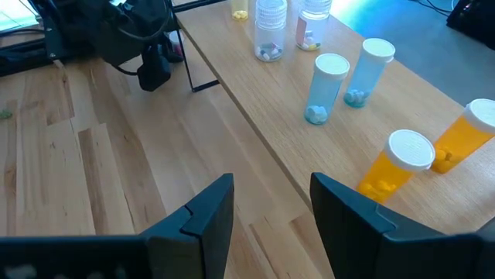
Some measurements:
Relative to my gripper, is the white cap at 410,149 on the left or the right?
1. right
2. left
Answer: 1.
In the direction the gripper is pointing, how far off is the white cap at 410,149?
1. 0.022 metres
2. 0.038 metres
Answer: 2.
